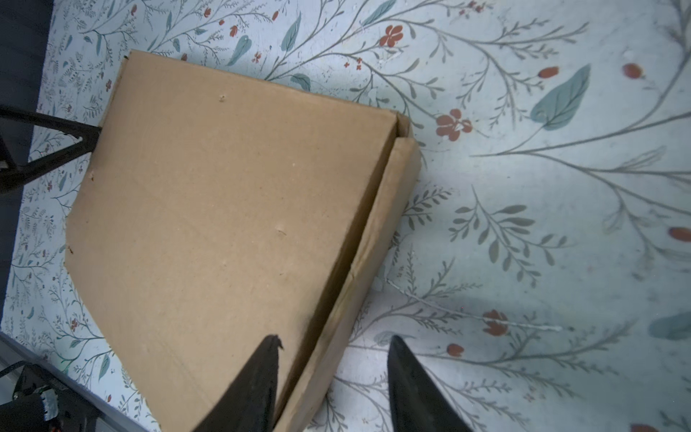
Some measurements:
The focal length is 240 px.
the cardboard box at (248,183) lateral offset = left by 4.5 cm
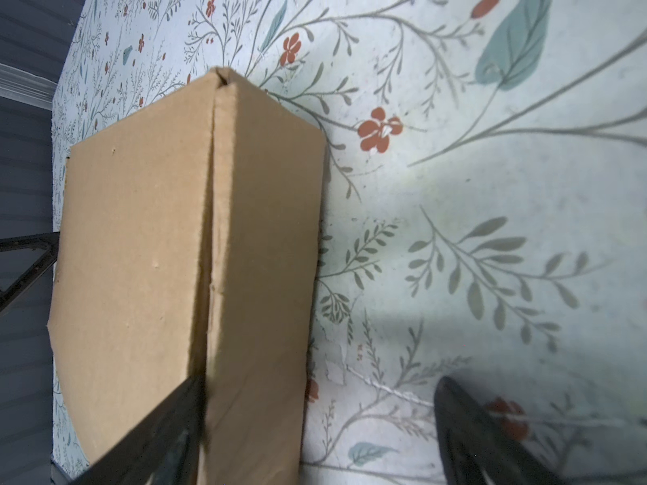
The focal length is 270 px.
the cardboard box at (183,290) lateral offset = left by 4.6 cm
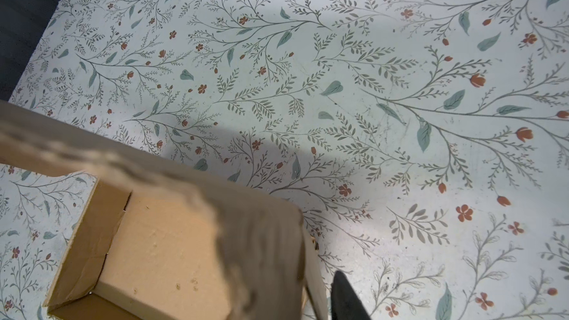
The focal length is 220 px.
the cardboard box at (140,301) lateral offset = left by 19.7 cm
